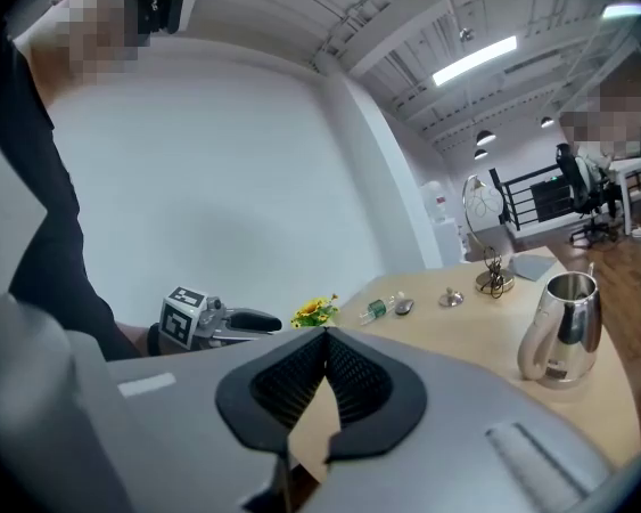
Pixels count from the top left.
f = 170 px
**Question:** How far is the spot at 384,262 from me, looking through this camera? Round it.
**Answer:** 51 in.

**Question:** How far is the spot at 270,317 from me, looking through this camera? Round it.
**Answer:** 12 in.

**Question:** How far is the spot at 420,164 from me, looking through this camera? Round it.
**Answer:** 111 in.

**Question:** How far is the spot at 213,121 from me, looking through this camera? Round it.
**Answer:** 25 in.

